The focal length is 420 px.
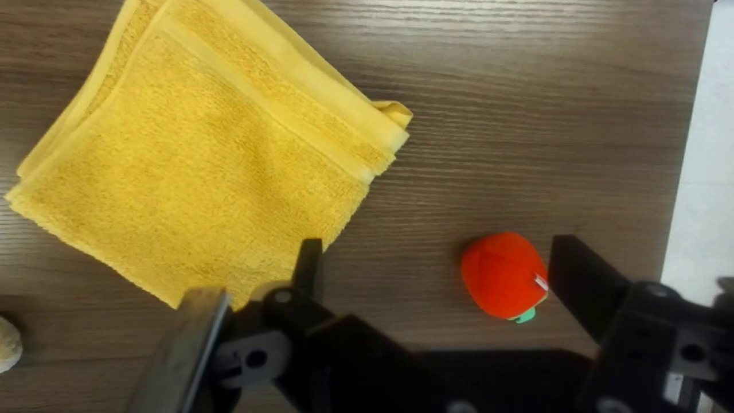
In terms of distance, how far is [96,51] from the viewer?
0.25 m

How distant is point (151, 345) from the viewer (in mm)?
290

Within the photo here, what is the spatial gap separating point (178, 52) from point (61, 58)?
7.5cm

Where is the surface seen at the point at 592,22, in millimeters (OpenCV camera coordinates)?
(143, -119, 269)

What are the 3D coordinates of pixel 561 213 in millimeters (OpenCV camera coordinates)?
(135, 4, 294)

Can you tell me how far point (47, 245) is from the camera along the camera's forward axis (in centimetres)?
27.2

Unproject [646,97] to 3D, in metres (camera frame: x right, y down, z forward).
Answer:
(0.187, -0.074, 0.282)

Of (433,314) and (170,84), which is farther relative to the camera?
(433,314)

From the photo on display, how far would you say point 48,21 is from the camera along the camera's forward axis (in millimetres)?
245

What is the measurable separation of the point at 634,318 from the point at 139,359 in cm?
30.4

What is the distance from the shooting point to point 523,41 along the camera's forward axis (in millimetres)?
269

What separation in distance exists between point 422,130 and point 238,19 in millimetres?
128

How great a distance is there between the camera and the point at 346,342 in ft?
0.30

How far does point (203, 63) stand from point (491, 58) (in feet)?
0.58

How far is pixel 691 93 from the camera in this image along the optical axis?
0.28 meters

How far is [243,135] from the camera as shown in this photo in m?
0.25

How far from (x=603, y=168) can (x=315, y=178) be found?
7.78 inches

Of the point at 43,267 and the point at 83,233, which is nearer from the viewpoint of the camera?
the point at 83,233

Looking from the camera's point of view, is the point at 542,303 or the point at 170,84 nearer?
the point at 170,84

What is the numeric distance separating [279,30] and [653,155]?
0.26m

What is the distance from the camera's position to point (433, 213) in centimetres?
28.7
